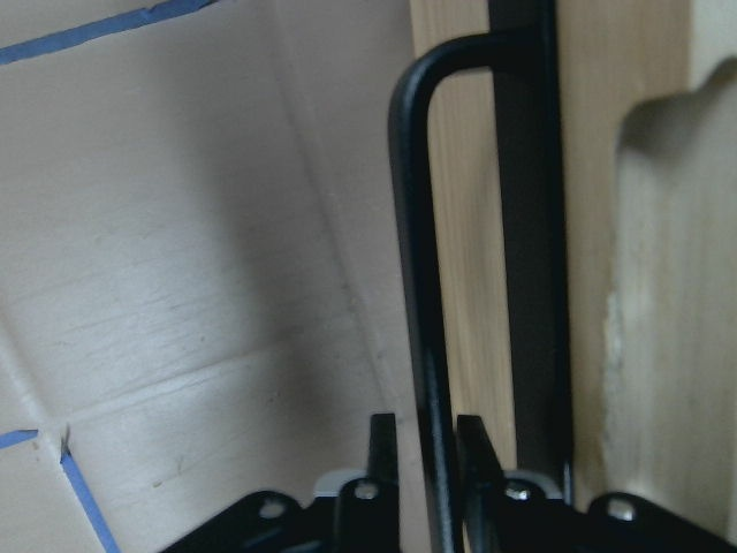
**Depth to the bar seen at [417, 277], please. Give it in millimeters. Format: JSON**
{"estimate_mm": 131}

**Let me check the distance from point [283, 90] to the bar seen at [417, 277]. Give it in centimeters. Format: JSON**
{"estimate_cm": 26.9}

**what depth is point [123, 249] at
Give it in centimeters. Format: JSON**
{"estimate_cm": 36.4}

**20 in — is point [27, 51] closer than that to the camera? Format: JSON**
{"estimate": true}

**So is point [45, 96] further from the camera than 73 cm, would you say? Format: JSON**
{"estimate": false}

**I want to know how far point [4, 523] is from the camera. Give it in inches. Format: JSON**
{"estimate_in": 15.6}

